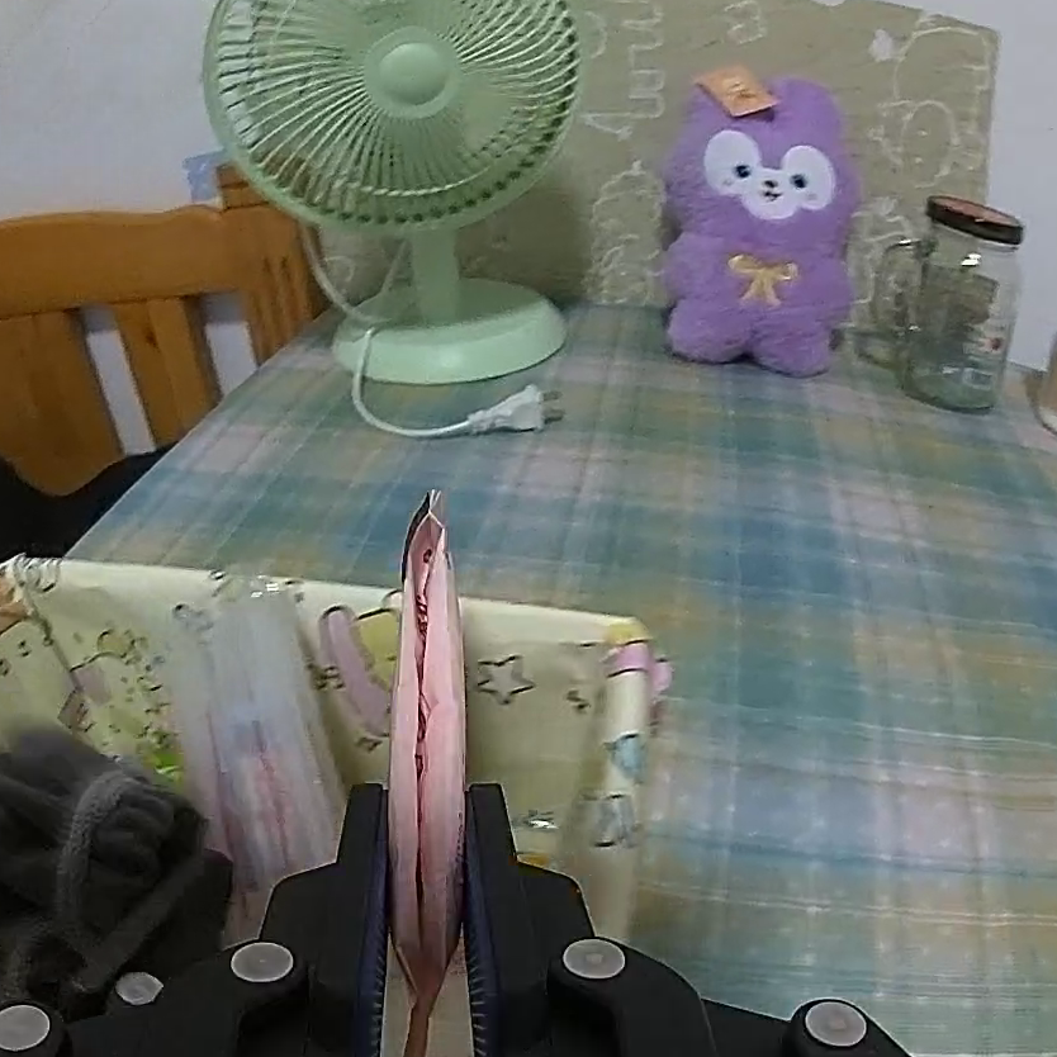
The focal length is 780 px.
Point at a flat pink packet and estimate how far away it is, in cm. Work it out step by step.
Pixel: (427, 678)
Edges: (388, 779), (465, 779)
Span in the image = 465 - 388 = 77 px
Real span ~ 1.1 cm
Depth = focal length * real span / span in the image = 780 * 1.1 / 77 = 11.1 cm
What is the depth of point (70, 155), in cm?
62.1
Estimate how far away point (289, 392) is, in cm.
51.4
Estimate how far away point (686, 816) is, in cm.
24.3
